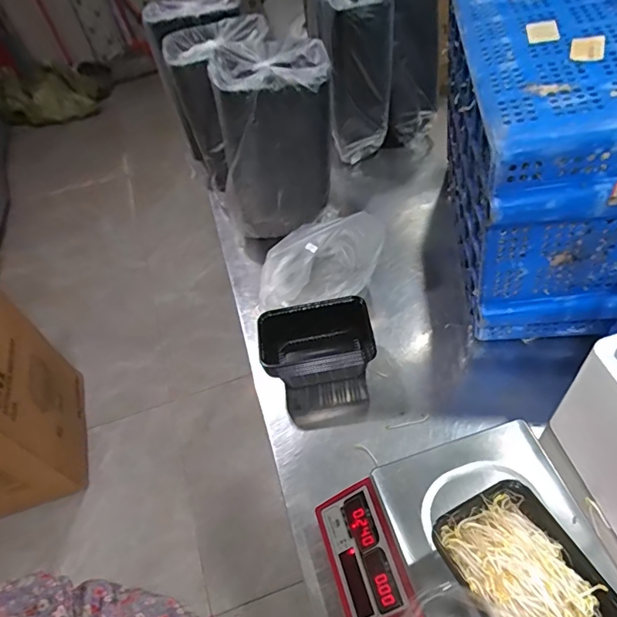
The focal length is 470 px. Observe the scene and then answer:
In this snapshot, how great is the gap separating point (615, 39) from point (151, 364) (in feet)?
5.639

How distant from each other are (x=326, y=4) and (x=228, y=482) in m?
1.286

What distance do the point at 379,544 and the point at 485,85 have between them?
61.0 cm

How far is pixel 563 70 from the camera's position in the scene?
0.640m

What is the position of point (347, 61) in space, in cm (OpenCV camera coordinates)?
(9.3, -49.6, 109.5)

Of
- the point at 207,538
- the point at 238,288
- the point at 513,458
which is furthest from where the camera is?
the point at 207,538

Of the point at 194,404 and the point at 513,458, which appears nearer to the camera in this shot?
the point at 513,458

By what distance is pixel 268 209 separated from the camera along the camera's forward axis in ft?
3.364

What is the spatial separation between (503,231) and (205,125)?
0.655 meters

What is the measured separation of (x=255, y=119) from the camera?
86.3 centimetres

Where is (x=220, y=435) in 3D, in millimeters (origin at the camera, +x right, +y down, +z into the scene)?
(-308, 468, 1672)

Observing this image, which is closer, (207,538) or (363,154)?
(363,154)

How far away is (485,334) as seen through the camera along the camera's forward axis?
2.567ft

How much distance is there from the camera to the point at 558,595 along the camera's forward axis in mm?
374

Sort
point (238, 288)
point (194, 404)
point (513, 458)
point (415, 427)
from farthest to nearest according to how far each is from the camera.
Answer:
point (194, 404)
point (238, 288)
point (415, 427)
point (513, 458)

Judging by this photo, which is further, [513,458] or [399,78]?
[399,78]

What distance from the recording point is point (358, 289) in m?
0.874

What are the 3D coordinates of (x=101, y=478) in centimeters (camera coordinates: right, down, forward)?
(-72.0, 61.3, 165.6)

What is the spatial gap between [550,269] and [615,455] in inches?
10.89

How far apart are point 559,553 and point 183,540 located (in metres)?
1.283

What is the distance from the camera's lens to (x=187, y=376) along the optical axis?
186.6 cm

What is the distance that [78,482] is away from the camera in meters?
1.522

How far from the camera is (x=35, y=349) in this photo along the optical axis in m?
1.595
